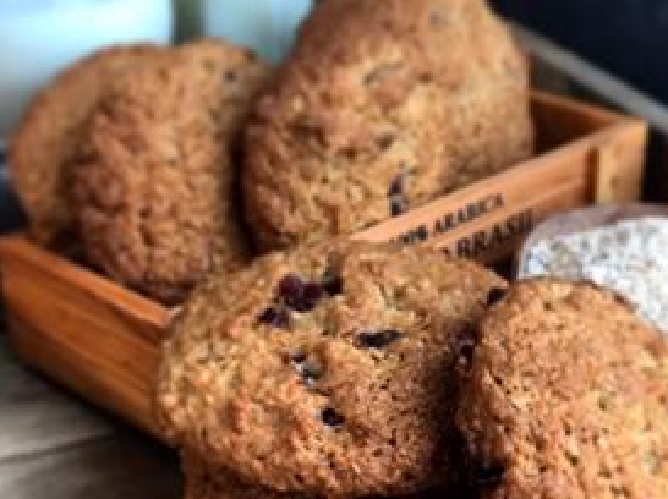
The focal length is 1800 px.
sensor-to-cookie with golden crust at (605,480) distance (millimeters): 385
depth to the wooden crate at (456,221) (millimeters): 493
